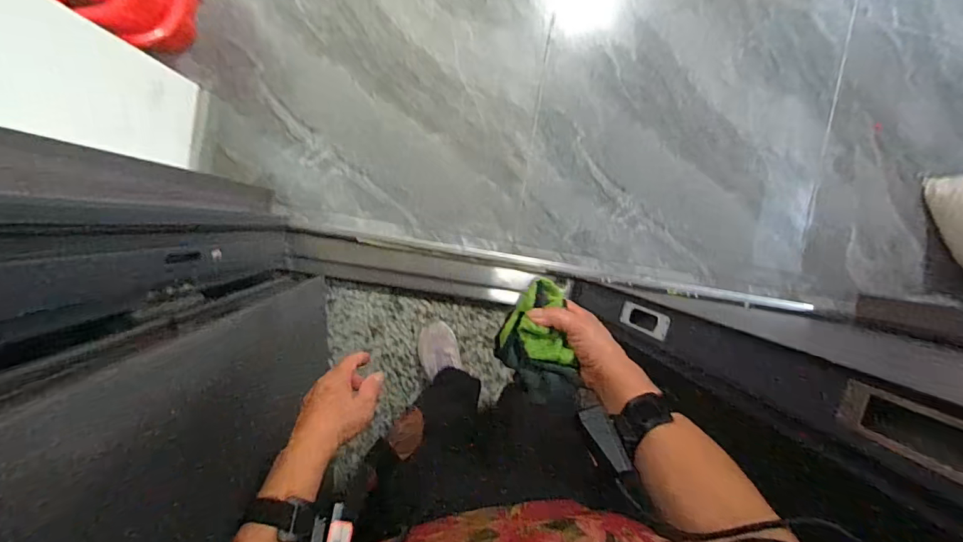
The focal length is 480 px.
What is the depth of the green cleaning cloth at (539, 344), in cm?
54.6
